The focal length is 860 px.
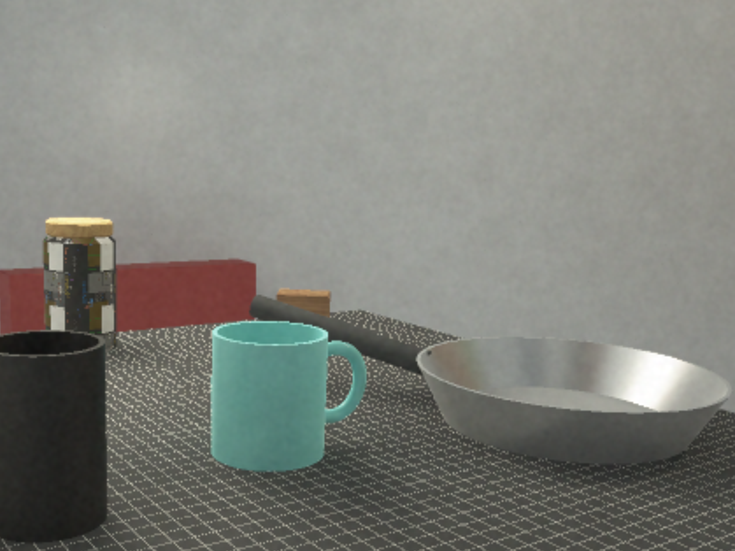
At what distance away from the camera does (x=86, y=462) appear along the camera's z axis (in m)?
0.447

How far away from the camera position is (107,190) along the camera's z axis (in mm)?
2722

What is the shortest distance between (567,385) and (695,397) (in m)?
0.120

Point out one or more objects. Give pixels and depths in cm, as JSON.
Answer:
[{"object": "jar", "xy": [81, 278], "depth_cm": 82.2}, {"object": "mug", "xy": [276, 393], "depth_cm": 55.1}, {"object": "pan", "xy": [546, 383], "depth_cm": 79.4}]

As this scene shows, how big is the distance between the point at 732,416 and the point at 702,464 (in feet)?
0.473

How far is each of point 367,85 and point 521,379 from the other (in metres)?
2.195

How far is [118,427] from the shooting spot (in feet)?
2.067

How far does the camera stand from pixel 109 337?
851mm

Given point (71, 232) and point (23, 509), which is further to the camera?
point (71, 232)

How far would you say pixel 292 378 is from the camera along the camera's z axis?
0.553 m

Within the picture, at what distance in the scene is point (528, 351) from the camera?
805mm

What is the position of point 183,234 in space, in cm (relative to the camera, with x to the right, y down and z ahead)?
(-60.0, -13.4, 279.5)

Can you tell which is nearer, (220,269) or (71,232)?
(71,232)

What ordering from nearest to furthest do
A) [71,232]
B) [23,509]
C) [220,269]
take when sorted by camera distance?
[23,509], [71,232], [220,269]

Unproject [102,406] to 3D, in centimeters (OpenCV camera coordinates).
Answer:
(-14.4, 7.1, 45.9)

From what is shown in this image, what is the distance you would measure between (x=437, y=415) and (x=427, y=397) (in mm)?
51

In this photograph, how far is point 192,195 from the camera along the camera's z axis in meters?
2.785

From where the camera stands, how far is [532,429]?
59.9cm
